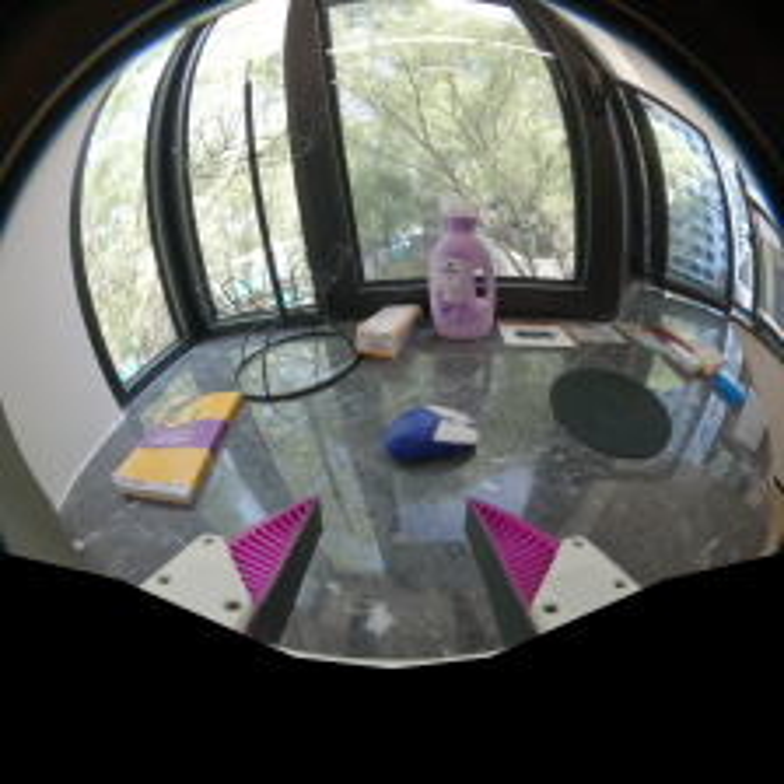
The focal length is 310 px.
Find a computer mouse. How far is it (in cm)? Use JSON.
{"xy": [425, 432], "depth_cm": 32.4}
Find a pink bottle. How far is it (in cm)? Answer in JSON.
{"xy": [460, 313], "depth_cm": 55.8}
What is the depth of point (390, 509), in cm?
28.8
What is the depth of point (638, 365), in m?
0.45
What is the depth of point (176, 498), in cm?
29.3
